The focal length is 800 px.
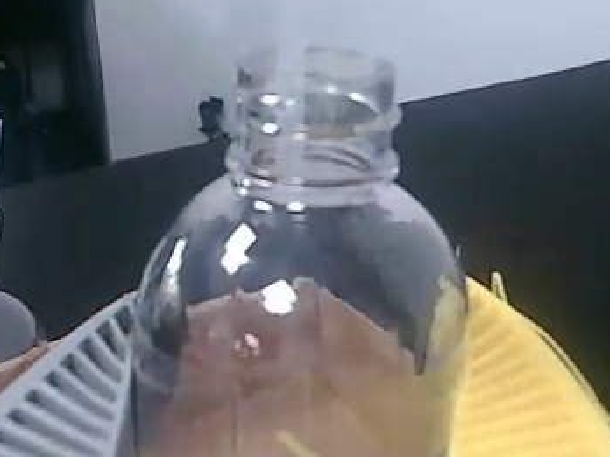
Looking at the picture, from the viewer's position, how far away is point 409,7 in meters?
1.10

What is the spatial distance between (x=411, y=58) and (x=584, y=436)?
107.5 cm

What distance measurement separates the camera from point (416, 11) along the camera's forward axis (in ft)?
3.58

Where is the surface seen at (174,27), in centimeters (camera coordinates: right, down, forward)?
(-27.7, -42.7, 165.8)

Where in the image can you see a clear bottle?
(286,195)

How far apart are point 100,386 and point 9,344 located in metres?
0.12

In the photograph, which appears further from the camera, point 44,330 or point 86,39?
point 86,39

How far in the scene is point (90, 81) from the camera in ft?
5.40

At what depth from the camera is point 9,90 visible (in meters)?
1.58

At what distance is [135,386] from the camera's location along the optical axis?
4.01 inches

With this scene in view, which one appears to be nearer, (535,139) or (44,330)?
(44,330)

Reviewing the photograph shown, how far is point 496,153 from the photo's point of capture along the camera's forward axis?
544 millimetres

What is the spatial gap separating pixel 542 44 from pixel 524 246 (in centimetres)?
54.7

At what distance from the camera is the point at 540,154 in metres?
0.54

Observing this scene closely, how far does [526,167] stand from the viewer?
0.53m

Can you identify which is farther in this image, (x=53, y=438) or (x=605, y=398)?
(x=605, y=398)

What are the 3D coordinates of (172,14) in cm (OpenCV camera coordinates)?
(-27.9, -45.0, 164.6)

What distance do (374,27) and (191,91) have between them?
64.6cm
